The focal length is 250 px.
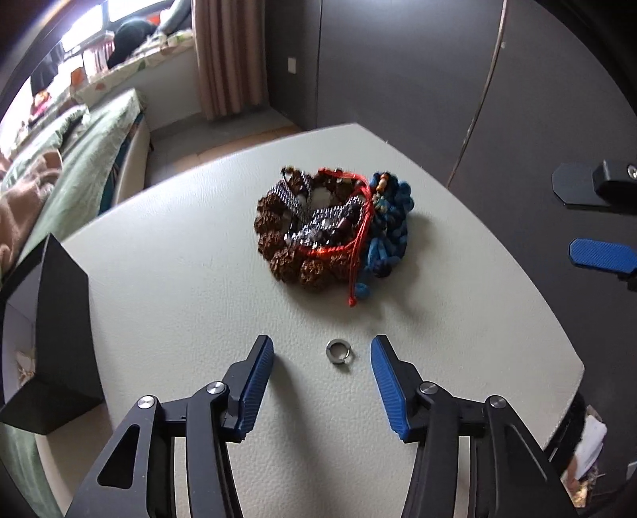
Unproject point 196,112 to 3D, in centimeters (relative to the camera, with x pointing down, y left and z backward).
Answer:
(-107.9, 80.7, -118.3)

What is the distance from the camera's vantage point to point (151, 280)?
14.2 centimetres

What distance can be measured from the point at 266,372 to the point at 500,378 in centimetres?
13.6

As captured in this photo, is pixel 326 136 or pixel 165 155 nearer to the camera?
pixel 326 136

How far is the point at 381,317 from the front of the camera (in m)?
0.13

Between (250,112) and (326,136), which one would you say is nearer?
(326,136)

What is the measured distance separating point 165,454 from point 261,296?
0.330ft

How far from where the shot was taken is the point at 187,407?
0.215 feet

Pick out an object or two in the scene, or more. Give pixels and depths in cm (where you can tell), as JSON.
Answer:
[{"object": "small silver ring", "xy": [337, 351]}, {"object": "white table", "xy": [179, 279], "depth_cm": 14.4}, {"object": "open black jewelry box", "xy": [52, 339]}]

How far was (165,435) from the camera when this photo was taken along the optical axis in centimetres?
6.0

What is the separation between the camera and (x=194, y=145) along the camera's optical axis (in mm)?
1085

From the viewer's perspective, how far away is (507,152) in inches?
13.77

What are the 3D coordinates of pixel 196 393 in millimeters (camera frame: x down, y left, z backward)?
(42, 45, -73)

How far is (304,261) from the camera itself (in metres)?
0.14

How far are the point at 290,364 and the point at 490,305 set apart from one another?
0.13 meters

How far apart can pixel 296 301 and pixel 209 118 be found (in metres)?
1.56

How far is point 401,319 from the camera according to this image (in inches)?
5.26

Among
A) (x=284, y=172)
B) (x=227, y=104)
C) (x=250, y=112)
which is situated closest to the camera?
(x=284, y=172)
